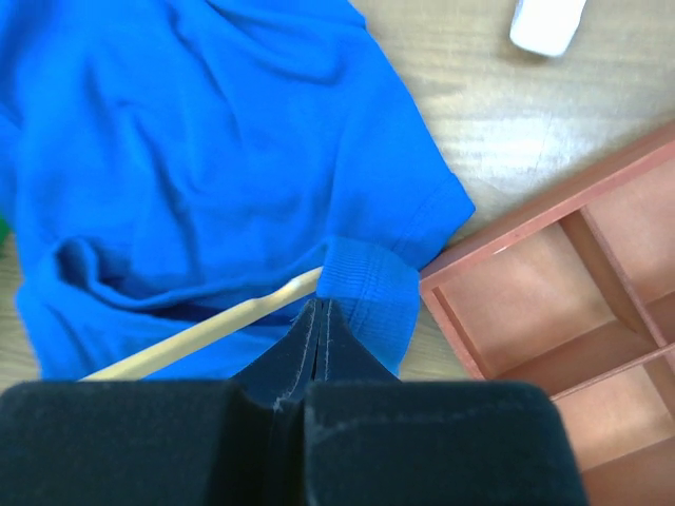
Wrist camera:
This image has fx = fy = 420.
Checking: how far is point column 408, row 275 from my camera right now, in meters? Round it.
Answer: 0.17 meters
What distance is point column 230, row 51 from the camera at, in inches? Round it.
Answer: 9 inches
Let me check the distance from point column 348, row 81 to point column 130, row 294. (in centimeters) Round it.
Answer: 20 centimeters
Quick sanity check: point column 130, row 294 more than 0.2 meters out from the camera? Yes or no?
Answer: yes
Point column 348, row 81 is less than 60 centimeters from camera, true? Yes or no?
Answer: yes
